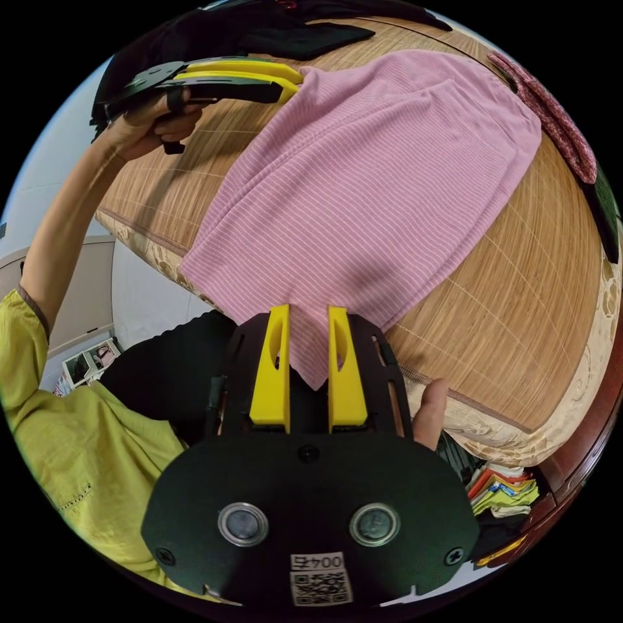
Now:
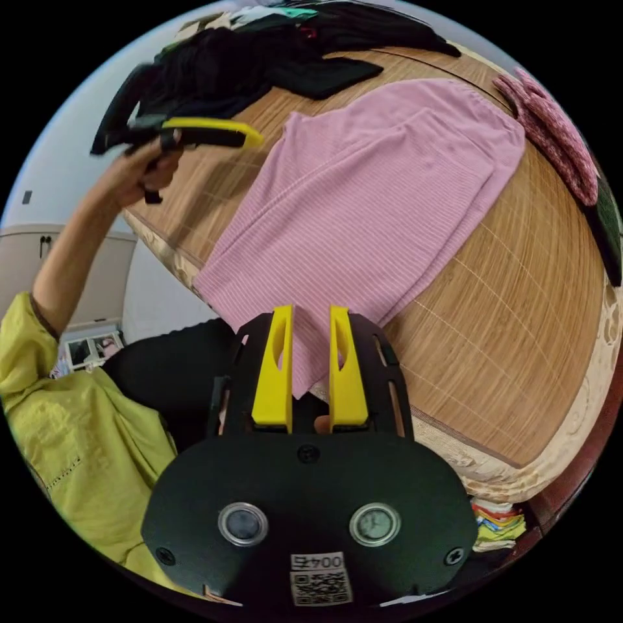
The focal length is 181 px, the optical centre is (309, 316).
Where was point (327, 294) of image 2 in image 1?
[344, 271]
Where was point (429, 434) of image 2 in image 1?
[452, 408]
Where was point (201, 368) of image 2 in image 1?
[204, 369]
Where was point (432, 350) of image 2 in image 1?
[456, 324]
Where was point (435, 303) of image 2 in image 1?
[458, 274]
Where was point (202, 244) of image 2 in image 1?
[183, 228]
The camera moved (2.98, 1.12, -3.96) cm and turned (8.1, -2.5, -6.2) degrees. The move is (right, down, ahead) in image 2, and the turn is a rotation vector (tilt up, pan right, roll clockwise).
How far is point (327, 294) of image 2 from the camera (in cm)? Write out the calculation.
Same point in image 1: (344, 271)
Lens distortion: small
Without the rotation = (344, 271) rotated by (-8.1, 2.5, 6.2) degrees = (355, 301)
Disparity in x = 355 - 327 = 28 px
Pixels from centre = 355 - 309 = 46 px
Depth = (focal length · move right - pixels from centre · move ahead) / disparity = (181 · 2.98 - 46 · (-3.96)) / 28 = (539.38 - (-182.16)) / 28 = 721.54 / 28 = 25.8 cm
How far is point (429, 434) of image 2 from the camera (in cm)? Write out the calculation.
Same point in image 1: (452, 408)
Lens distortion: too large to triangulate
Depth ≈ 24.7 cm
